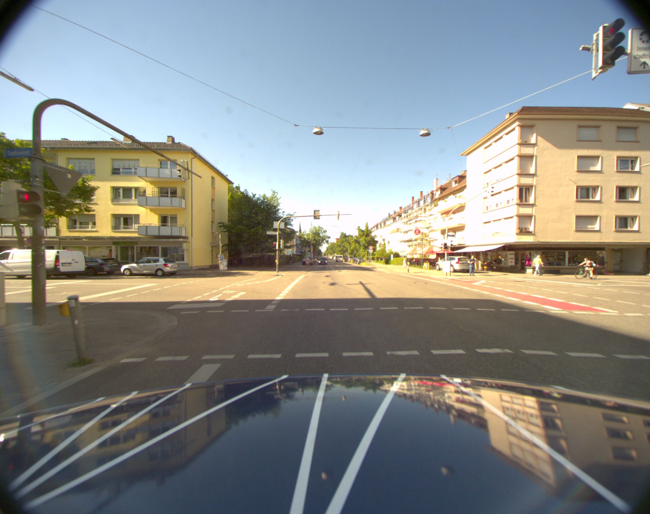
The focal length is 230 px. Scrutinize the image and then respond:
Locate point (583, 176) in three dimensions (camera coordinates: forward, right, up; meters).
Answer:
(21.20, 23.85, 7.73)

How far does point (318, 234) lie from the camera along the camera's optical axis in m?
66.9

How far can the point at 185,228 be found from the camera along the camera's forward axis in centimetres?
2296

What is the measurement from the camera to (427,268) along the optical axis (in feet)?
91.0

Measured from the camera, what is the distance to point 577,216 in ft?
69.6

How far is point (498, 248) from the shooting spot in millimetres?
21777

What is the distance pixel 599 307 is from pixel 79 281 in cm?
2540

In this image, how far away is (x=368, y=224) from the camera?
132 ft

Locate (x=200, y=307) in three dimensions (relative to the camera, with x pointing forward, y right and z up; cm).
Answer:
(756, -418, -160)

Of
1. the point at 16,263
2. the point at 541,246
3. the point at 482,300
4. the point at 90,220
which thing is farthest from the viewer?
the point at 90,220

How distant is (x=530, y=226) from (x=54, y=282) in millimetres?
36425

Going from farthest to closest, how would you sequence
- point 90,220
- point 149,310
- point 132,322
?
point 90,220, point 149,310, point 132,322

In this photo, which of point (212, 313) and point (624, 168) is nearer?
point (212, 313)

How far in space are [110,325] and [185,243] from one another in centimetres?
1981

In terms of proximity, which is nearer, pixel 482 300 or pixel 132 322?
pixel 132 322

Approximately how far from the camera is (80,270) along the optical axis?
50.4 ft

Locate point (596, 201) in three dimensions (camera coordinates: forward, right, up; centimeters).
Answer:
(2121, 2511, 533)

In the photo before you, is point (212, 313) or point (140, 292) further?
point (140, 292)

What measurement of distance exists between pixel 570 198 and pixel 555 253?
25.3ft

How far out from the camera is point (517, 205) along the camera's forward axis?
69.2 ft

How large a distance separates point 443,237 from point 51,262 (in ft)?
142

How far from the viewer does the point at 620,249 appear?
22.7 m

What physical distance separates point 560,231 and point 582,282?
24.7ft
